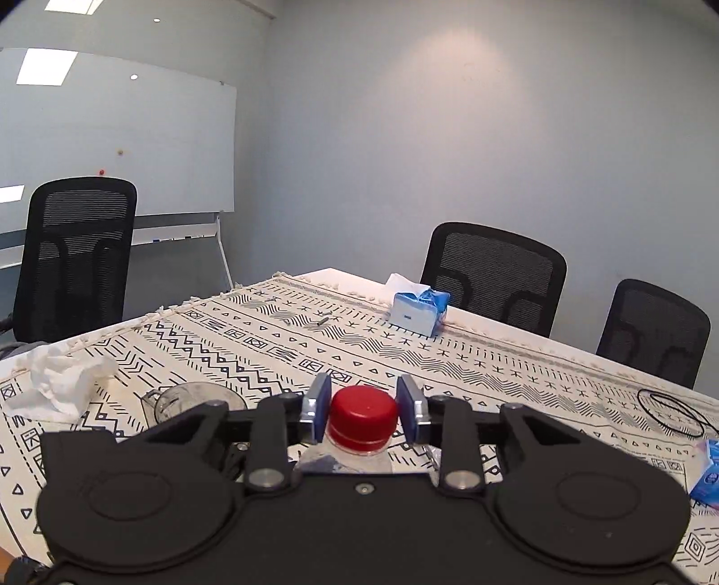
1. How far do you reckon the surface at (x=86, y=222) is from the surface at (x=400, y=105)?
1. 1.6 m 2. 2.4 m
1
2. What depth does the camera see the surface at (x=170, y=79) at?
1. 2.7 m 2. 5.3 m 3. 1.4 m 4. 10.4 m
3
3. Note to self: check how much farther the surface at (x=230, y=248) is from the camera than the surface at (x=400, y=105).
1. 0.3 m 2. 0.6 m
2
4. Taking 2.8 m as the threshold, is the surface at (x=595, y=269) beyond it from the camera?
1. No 2. Yes
1
5. How far back from the lens is the surface at (x=86, y=222)?
1. 0.4 m 2. 0.6 m
2
6. Quick one: depth of the surface at (x=255, y=206)?
1. 1.2 m 2. 2.1 m
2
7. At what distance from the camera does the surface at (x=477, y=51) appear?
1. 2.7 m 2. 1.4 m
2
